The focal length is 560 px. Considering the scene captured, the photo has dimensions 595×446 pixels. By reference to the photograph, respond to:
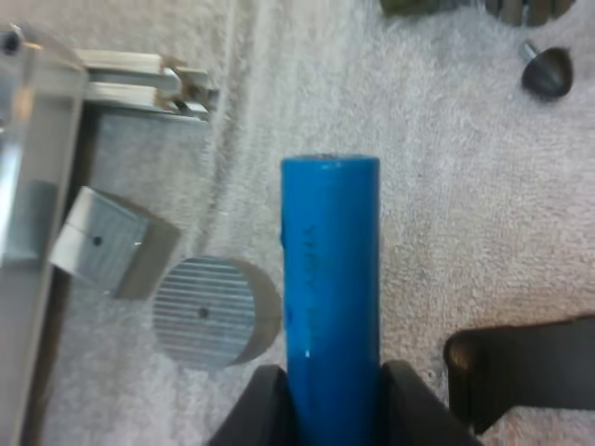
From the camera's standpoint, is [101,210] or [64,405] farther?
[64,405]

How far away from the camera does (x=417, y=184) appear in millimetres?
246

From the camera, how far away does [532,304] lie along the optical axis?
0.227 meters

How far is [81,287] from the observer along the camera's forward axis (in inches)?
11.63

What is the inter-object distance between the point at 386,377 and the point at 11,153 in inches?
8.54

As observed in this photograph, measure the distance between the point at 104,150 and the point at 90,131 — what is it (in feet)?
0.045

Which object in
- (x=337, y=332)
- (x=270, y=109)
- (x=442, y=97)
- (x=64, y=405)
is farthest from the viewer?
(x=64, y=405)

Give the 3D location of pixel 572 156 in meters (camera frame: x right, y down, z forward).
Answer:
(0.105, -0.031, 0.227)

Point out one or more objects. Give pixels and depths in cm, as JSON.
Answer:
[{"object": "disc", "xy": [204, 311], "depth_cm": 24.1}, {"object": "block", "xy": [98, 242], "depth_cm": 26.0}]

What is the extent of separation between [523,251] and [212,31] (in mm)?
181

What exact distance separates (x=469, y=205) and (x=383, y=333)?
6.5 cm

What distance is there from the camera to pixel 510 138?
0.772ft

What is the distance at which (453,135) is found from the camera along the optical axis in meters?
0.243

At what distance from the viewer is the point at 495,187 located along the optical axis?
23.6cm

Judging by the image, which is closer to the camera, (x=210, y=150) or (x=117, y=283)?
(x=117, y=283)

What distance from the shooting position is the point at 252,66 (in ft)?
0.903

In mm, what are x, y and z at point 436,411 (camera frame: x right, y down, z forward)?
(17, 23, 74)

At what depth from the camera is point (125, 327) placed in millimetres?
285
